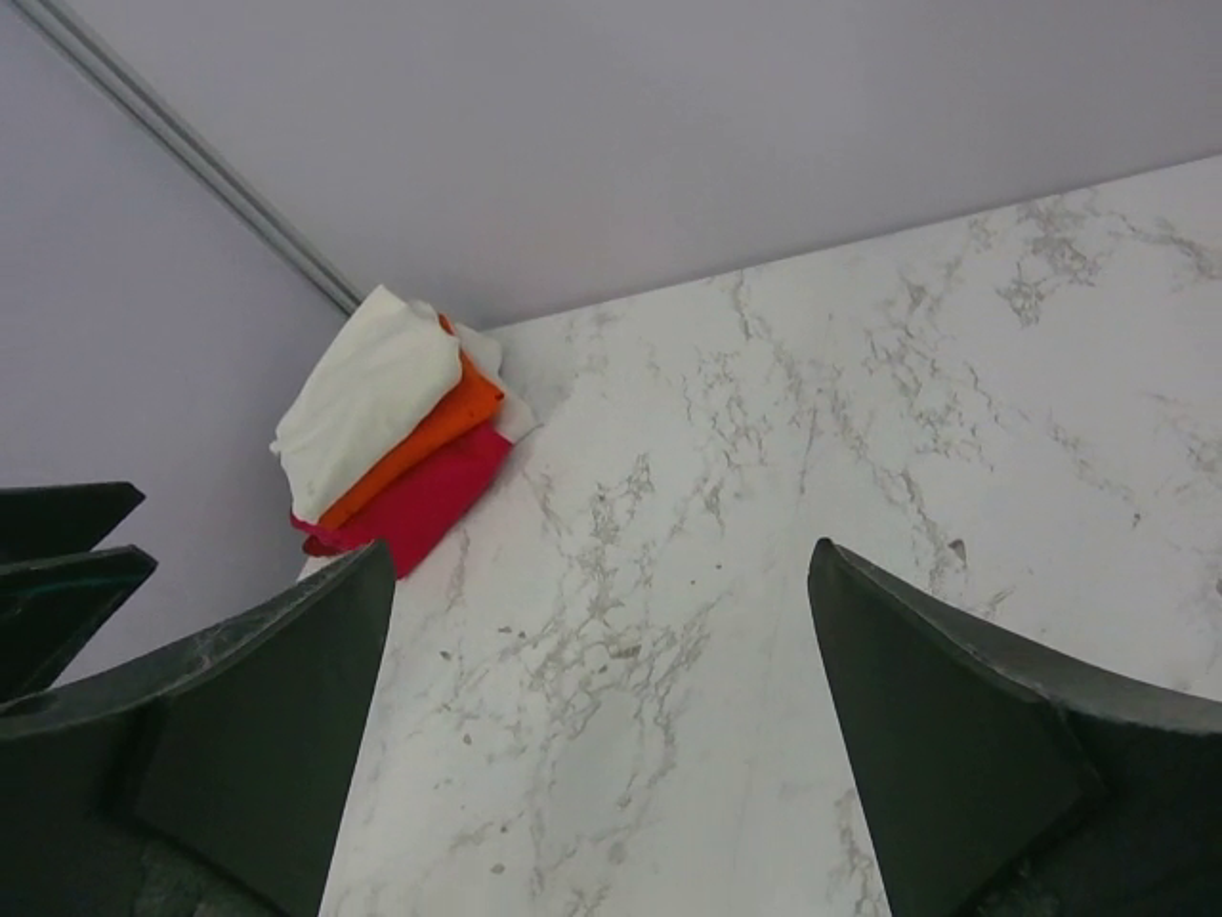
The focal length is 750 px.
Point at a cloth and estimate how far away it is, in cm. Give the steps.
Position in the image: (392, 362)
Endpoints: (286, 475), (436, 315)
Apparent size = √((436 − 286)² + (475 − 315)²) = 219 px
Actual size ≈ 21.2 cm
Distance from the camera = focal length × actual size / apparent size = 750 × 21.2 / 219 = 72.6 cm
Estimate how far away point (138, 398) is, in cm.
77.1
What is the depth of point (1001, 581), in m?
0.44
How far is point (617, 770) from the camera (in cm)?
49.8
